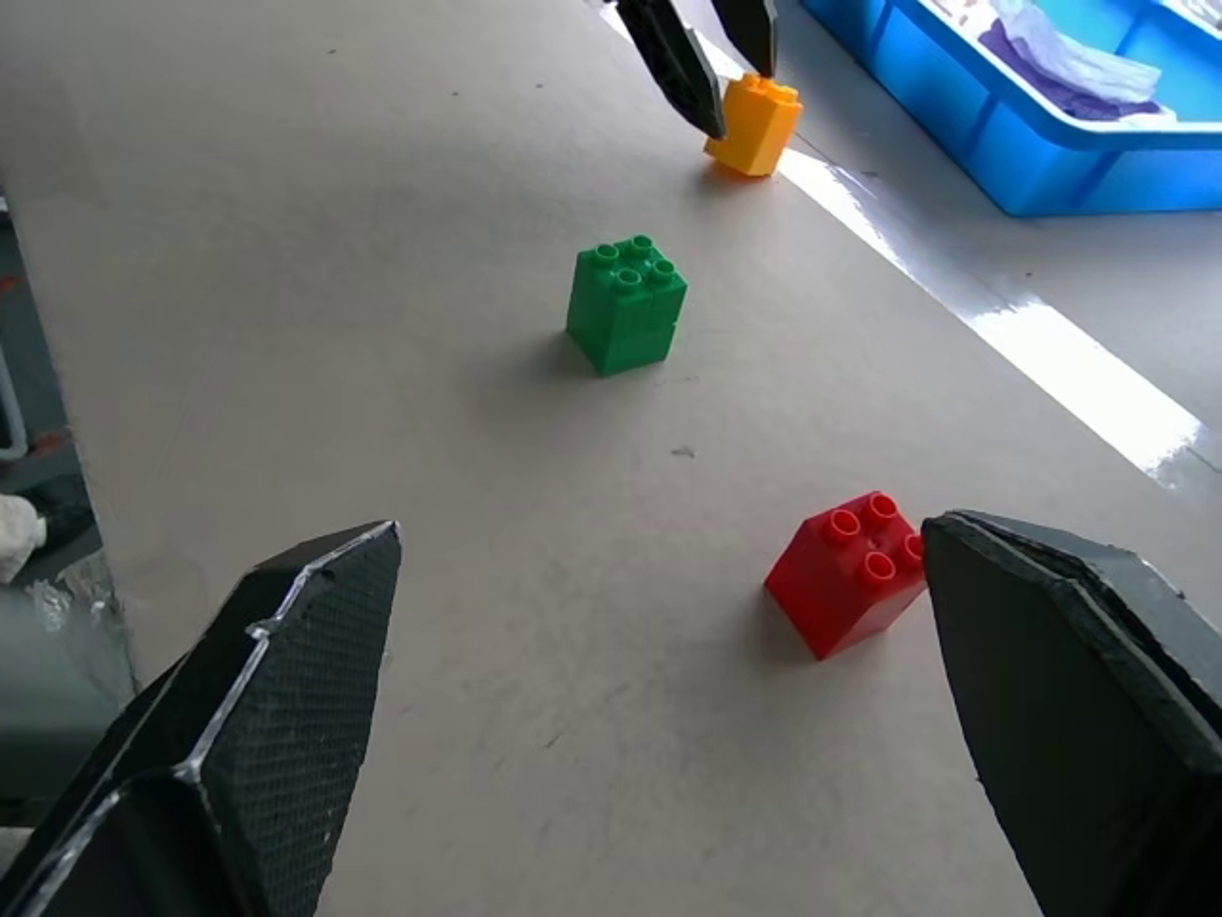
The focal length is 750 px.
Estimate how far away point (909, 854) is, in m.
0.189
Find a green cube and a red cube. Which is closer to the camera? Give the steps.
Green cube: pixel (625, 300), depth ≈ 25.7 cm
Red cube: pixel (850, 572), depth ≈ 20.4 cm
Comparison: 20.4 < 25.7
Closer to the camera: red cube
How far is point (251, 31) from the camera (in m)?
0.402
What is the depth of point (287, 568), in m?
0.077
